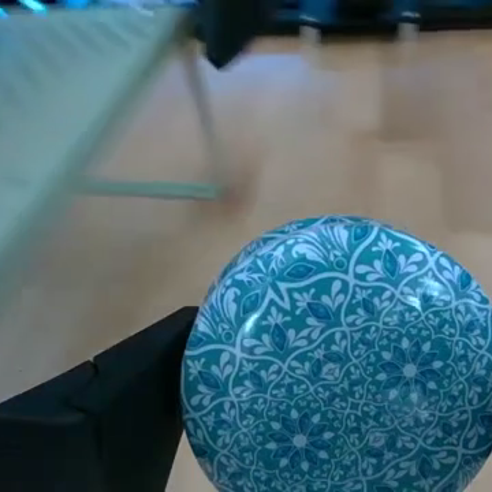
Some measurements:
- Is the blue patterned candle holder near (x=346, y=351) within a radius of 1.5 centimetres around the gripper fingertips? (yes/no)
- no
